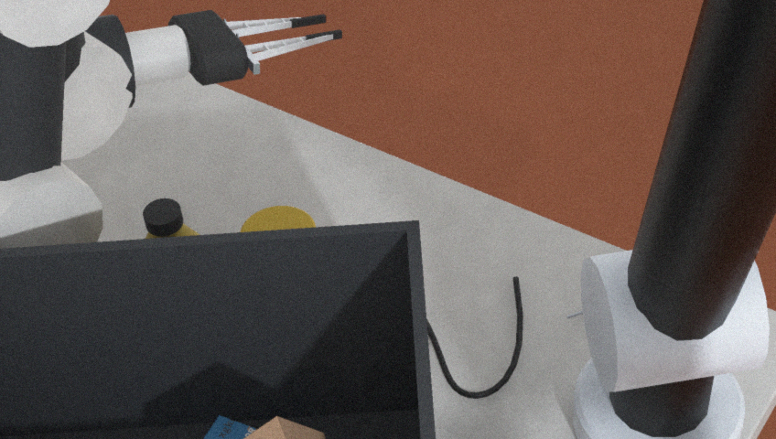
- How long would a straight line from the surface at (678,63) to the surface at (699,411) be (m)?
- About 1.937 m
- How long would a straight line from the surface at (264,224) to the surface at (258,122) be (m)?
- About 0.310 m
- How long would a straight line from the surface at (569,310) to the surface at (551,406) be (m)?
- About 0.109 m
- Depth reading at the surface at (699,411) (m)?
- About 1.050 m
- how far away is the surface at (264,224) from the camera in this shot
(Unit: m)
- About 1.123 m
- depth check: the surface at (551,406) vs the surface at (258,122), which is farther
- The surface at (258,122)
